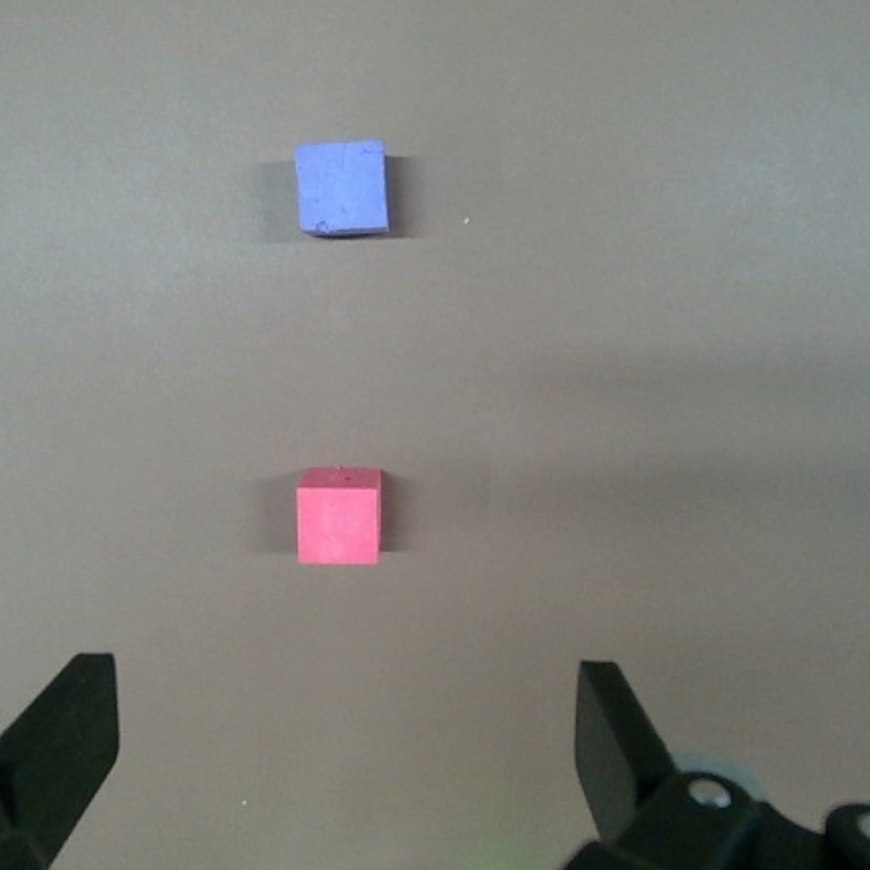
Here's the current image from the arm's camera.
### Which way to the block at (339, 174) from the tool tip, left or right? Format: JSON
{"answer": "left"}

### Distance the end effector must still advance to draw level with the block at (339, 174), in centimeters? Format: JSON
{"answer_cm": 39.3}

